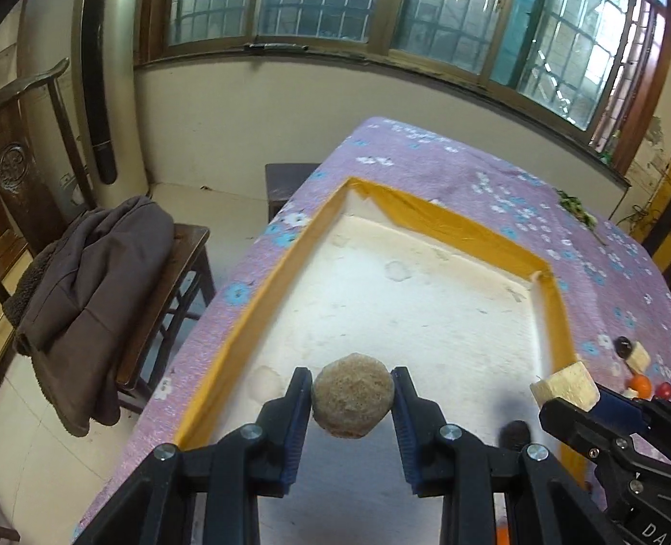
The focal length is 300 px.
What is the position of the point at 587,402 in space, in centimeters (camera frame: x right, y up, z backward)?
(12.5, -6.1, -9.6)

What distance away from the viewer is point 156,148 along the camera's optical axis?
147.6 cm

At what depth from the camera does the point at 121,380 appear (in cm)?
38.1

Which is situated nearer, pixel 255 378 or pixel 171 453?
pixel 171 453

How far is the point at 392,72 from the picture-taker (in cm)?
100.8

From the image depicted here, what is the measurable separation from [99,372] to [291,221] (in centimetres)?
40.2

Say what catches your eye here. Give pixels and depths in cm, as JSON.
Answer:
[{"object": "yellow-rimmed tray", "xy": [455, 218], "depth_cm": 26.4}, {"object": "round tan ball", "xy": [351, 393], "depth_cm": 9.5}]

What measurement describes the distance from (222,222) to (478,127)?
1.317 metres

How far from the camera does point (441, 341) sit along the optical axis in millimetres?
206

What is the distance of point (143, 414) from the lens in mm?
137

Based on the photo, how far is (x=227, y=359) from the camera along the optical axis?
0.428 feet

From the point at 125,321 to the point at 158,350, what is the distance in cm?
15.3

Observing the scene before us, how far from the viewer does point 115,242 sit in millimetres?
484

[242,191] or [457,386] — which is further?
[242,191]

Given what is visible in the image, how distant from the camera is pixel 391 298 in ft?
0.745

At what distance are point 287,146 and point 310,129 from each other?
0.155 meters

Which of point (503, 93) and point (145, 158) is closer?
point (503, 93)

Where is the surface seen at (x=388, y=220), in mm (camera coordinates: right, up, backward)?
(51, 52, -285)
